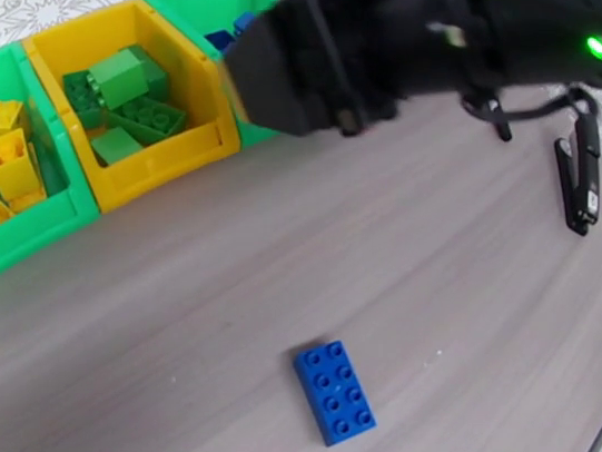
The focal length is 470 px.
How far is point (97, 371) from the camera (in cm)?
29.4
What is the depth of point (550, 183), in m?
0.432
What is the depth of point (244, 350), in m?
0.312
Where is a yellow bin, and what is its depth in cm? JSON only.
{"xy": [73, 45], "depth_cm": 36.2}
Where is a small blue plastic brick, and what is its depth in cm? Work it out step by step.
Pixel: (336, 398)
Endpoints: (309, 401), (358, 382)
Apparent size = √((358 − 309)² + (401 − 382)²) = 53 px
Physical size ≈ 3.4 cm
Distance from the camera = focal length × physical size / apparent size = 470 × 3.4 / 53 = 30.2 cm
